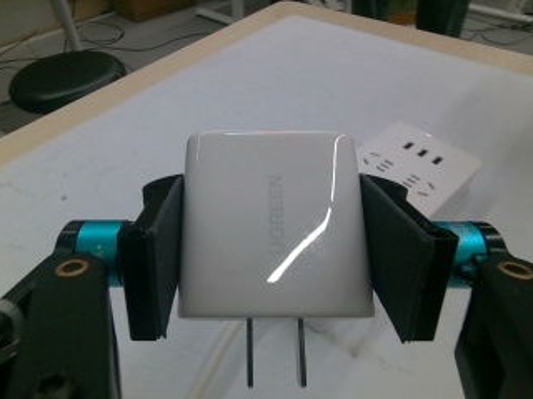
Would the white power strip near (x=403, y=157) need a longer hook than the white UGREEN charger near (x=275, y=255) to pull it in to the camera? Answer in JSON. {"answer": "yes"}
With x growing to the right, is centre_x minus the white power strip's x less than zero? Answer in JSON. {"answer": "yes"}
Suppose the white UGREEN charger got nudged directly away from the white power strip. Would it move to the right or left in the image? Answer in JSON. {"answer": "left"}
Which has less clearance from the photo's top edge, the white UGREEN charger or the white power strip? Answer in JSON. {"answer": "the white power strip"}
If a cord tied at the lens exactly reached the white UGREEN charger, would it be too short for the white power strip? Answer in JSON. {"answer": "yes"}
